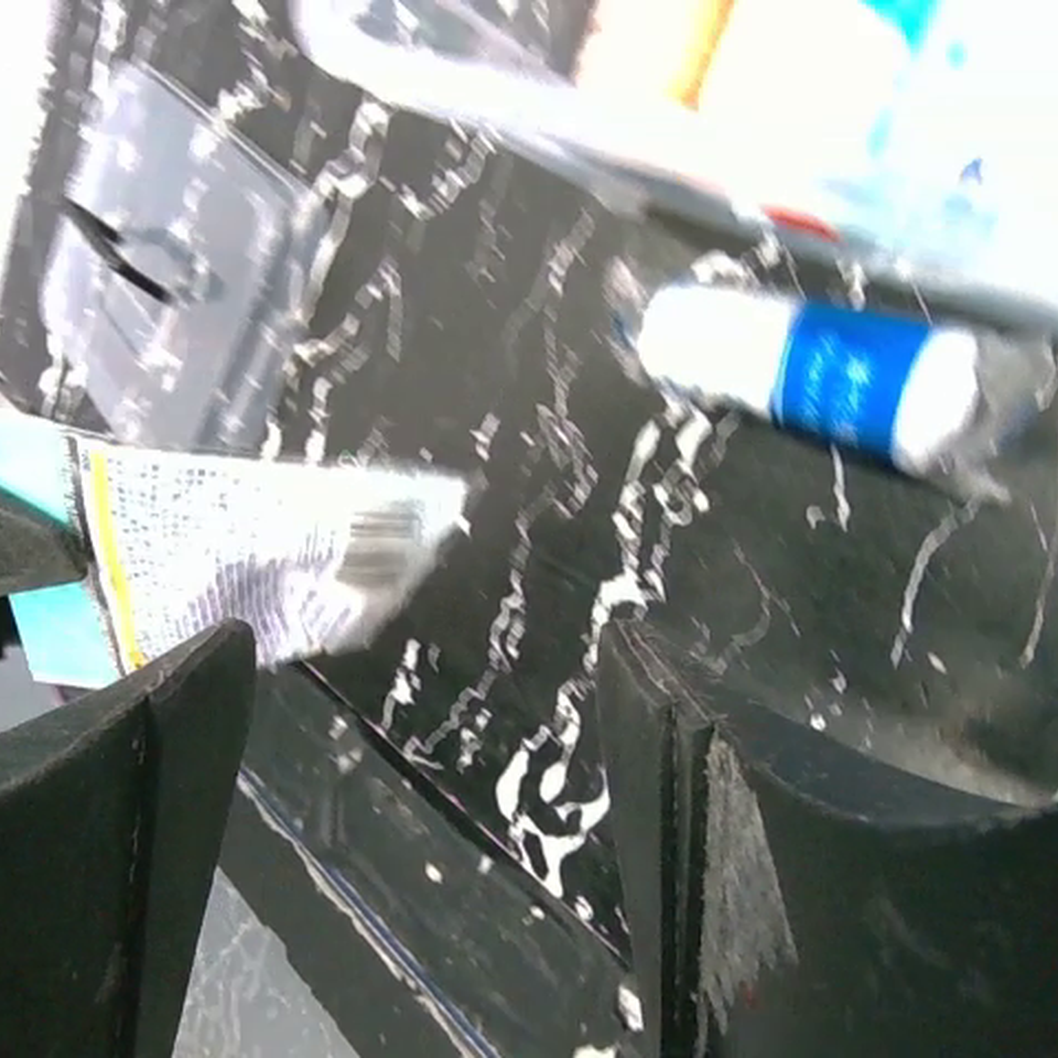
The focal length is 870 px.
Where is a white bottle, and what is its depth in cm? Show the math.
Pixel: (873, 384)
Edge pixels: (636, 342), (978, 409)
Apparent span = √((978 - 636)² + (409 - 342)²) = 349 px
Physical span ≈ 8.9 cm
Distance = focal length × physical span / apparent span = 870 × 8.9 / 349 = 22.2 cm
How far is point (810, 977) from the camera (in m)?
0.07
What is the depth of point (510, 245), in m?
0.32
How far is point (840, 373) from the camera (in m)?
0.21
